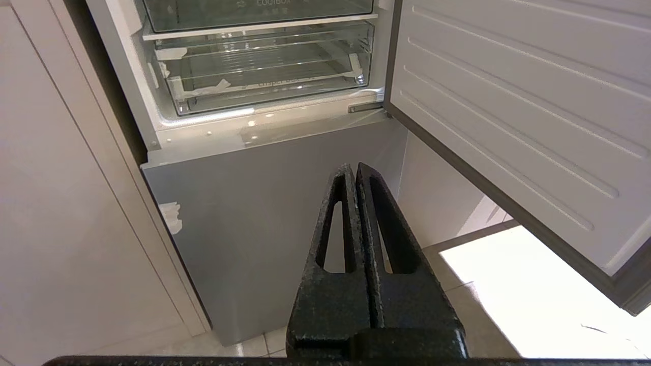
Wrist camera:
What does the fridge drawer at pixel [234, 69] measure across, in mm? 143
what is distance of the fridge drawer at pixel [234, 69] to the camera
(Unit: mm) 661
How long do you think the fridge drawer at pixel [234, 69] is, in mm? 438
